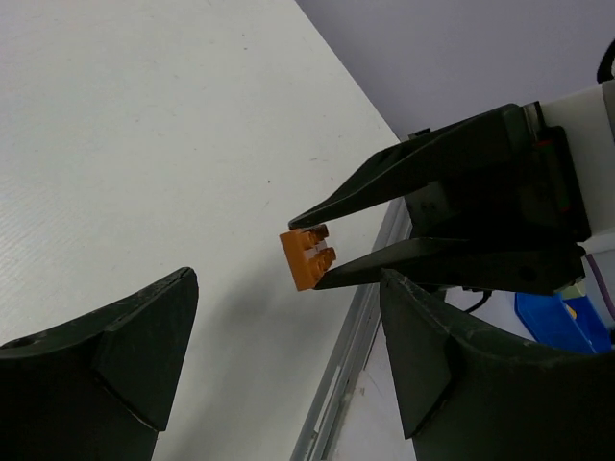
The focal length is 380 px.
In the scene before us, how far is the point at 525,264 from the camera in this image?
15.8cm

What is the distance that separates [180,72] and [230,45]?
9.8cm

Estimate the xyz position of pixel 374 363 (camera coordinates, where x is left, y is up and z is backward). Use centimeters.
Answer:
(-8.7, -15.2, -44.1)

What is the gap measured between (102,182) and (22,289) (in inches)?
3.84

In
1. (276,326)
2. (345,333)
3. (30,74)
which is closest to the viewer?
(30,74)

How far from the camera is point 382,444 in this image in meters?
0.408

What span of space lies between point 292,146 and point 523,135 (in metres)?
0.345

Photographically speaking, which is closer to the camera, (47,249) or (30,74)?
(47,249)

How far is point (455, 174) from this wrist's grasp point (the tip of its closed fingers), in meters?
0.087

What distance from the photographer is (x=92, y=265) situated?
0.273 meters

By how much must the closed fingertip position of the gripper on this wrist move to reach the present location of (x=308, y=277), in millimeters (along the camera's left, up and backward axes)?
(-10, -6, -47)

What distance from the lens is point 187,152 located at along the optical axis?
362mm

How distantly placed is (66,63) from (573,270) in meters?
0.376

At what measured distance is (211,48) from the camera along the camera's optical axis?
0.430 metres

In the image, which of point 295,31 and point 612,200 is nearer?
point 612,200

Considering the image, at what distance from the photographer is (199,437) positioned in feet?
0.935

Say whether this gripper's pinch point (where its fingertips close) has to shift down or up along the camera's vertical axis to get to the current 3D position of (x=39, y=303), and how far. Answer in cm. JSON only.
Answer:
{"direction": "down", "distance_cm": 2.8}

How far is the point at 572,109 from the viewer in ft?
0.497

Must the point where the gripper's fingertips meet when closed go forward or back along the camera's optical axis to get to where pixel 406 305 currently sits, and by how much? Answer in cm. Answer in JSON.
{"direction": "back", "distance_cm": 4.1}

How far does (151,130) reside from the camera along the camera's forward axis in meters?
0.343

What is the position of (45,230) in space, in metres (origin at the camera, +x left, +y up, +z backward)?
(0.177, 0.002, -0.260)

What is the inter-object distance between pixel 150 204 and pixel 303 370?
0.213 meters

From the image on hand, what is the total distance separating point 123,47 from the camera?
0.350 m

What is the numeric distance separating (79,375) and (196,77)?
0.388m

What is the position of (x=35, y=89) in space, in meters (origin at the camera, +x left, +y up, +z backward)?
(0.202, 0.110, -0.284)

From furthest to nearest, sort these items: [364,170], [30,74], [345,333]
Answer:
[345,333] → [30,74] → [364,170]
